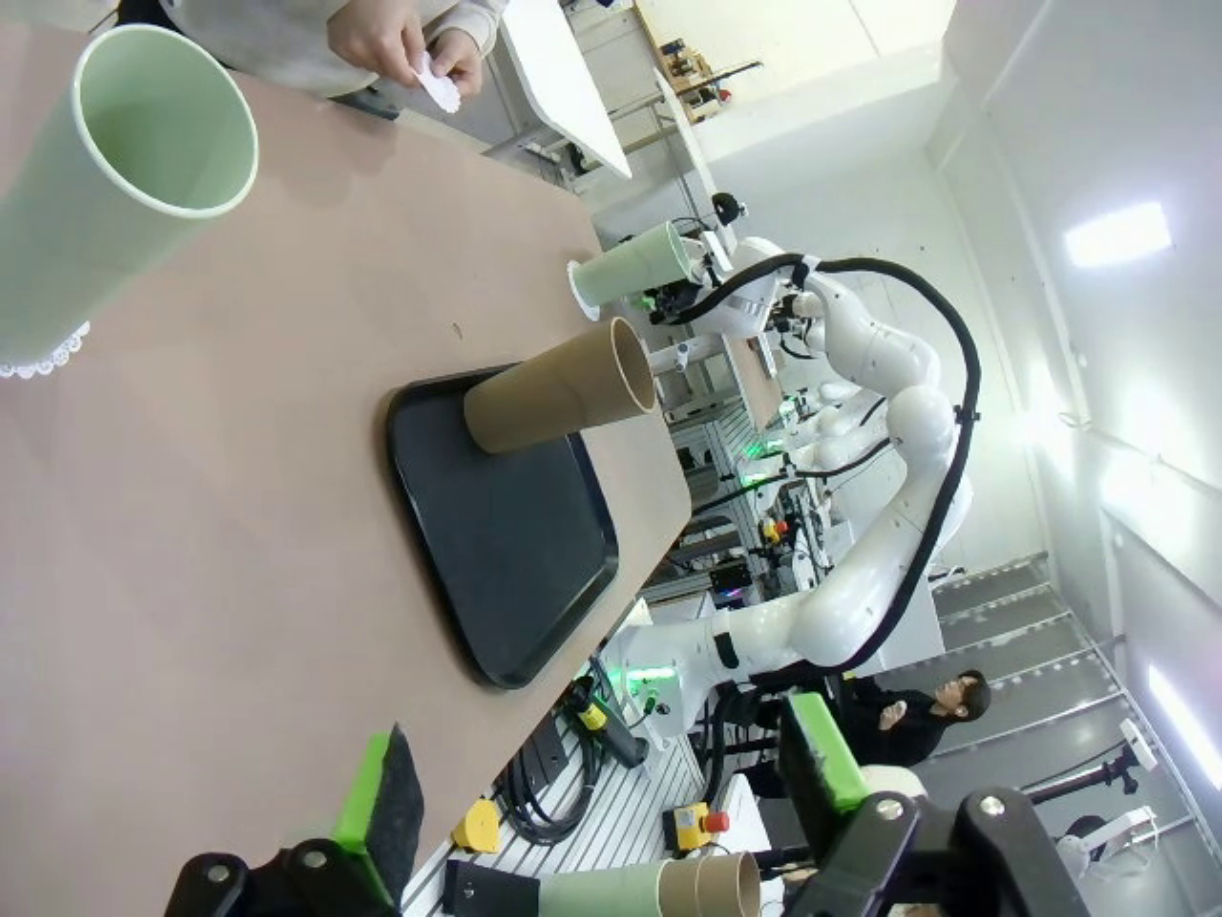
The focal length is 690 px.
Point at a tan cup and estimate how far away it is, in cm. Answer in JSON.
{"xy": [592, 381], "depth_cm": 55.0}
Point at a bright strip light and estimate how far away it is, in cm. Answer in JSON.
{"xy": [1131, 234], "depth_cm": 238.1}
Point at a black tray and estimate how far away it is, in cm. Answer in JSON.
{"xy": [516, 530], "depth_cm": 64.2}
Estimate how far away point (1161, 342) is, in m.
2.406
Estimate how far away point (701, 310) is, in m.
1.080
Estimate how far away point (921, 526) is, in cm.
97.4
